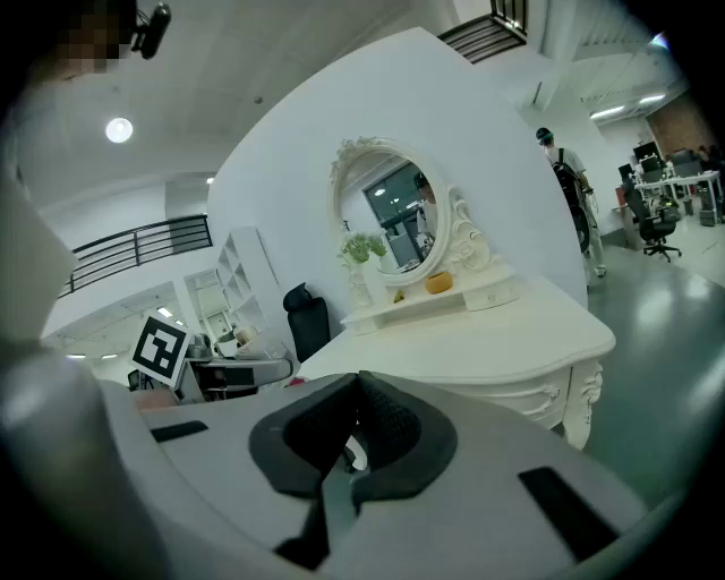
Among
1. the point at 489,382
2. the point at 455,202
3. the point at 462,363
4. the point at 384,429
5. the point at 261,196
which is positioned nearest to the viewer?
the point at 384,429

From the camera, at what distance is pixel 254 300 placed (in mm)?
1309

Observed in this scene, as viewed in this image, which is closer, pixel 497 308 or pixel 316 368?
pixel 497 308

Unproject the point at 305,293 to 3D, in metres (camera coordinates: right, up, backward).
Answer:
(-0.382, -0.041, -1.096)

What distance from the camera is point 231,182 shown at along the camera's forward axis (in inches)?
61.64

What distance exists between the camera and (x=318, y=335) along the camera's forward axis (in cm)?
105.7

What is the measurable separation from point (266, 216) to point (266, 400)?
1.559 meters

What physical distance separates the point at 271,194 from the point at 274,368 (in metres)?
1.429

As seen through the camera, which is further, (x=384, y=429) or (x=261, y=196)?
(x=261, y=196)

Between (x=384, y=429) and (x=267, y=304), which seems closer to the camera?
(x=384, y=429)

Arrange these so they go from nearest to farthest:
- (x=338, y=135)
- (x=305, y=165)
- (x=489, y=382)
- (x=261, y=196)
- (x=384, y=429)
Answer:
(x=384, y=429) < (x=489, y=382) < (x=338, y=135) < (x=305, y=165) < (x=261, y=196)

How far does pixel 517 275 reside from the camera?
0.407 m

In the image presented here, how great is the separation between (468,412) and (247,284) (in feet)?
5.610

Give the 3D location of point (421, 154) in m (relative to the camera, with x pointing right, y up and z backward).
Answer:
(0.222, 0.503, -0.531)

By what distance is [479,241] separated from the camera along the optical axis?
529 millimetres

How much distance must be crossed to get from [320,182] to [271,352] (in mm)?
972

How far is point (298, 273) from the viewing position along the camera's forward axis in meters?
1.212

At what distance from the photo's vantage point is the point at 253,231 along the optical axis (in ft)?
4.548

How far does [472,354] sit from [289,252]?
1.255 meters

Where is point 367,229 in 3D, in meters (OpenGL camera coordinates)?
(0.022, 0.286, -0.811)

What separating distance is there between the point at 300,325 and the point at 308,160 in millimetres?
1100

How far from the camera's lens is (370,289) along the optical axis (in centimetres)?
70.8

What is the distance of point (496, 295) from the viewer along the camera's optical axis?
44.5 cm
